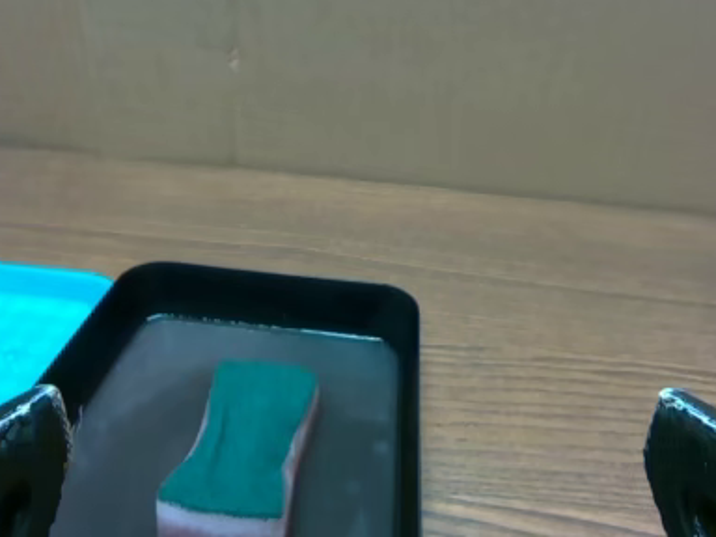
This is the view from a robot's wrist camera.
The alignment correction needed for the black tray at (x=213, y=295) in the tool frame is 9.3 centimetres left and 14.9 centimetres down.
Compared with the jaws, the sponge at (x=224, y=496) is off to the left.
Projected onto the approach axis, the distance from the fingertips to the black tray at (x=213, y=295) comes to 25.9 centimetres.
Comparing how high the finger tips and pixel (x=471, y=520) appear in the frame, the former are higher.
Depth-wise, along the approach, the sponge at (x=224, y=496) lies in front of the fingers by 10.5 centimetres.
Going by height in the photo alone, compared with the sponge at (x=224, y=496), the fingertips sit higher.
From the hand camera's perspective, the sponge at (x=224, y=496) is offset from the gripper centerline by 14.6 centimetres down.
